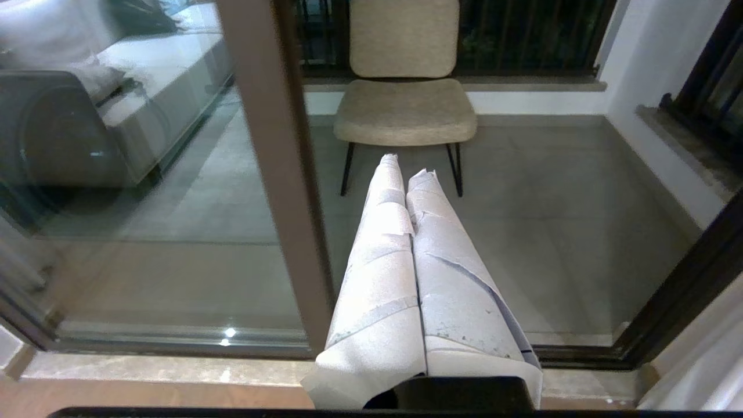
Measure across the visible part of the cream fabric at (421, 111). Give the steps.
Real span ≈ 62.0 cm
Edges: (337, 113), (473, 111)
Apparent span = √((473 − 337)² + (113 − 111)²) = 136 px
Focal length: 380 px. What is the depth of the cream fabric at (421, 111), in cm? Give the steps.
Distance = focal length × real span ÷ apparent span = 380 × 62.0 ÷ 136 = 173.2 cm
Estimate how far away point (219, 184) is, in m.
0.783
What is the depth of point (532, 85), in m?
2.182
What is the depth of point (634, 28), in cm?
197.6
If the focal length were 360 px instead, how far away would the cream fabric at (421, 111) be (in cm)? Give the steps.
Distance = focal length × real span ÷ apparent span = 360 × 62.0 ÷ 136 = 164.1 cm
